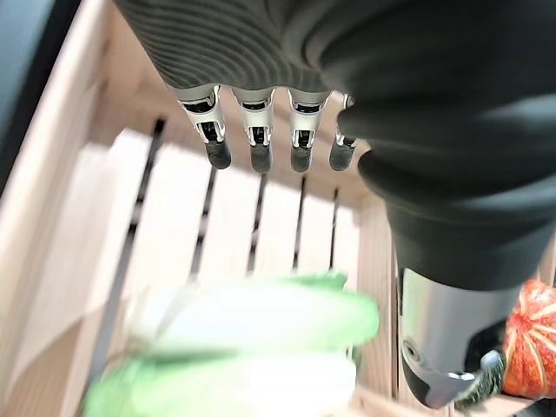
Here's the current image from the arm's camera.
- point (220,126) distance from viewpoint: 14 cm
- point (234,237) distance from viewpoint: 40 cm
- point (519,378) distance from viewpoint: 50 cm
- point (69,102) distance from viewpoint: 17 cm
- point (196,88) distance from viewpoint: 9 cm
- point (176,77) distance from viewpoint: 8 cm
